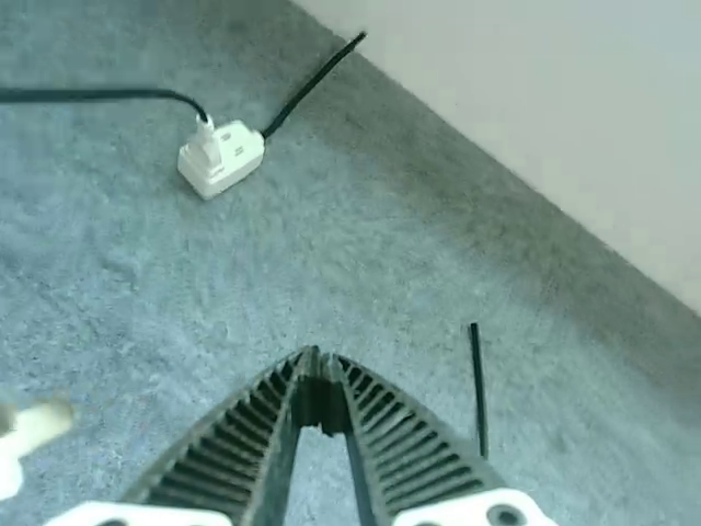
> Determine whether the white plug at (222, 153) is wider than 0.8 inches. Reply YES or NO.
YES.
> How much distance separates the camera from the white plug at (222, 153) in inches? No need to be exact.
12
